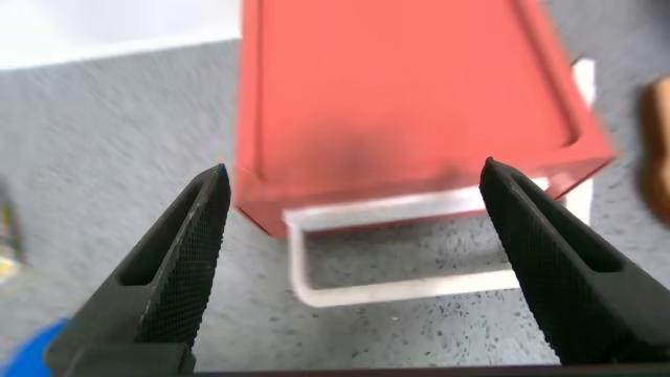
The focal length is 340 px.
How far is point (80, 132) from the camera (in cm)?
32.6
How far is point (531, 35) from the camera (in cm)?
20.8
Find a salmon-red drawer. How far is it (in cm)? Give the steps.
Position in the image: (408, 105)
Endpoints: (238, 118), (596, 118)
Size in the image = 596 − 238 = 358 px
Actual size ≈ 19.9 cm
Distance from the camera = focal length × actual size ÷ size in the image = 340 × 19.9 ÷ 358 = 18.9 cm
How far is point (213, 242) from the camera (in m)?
0.101
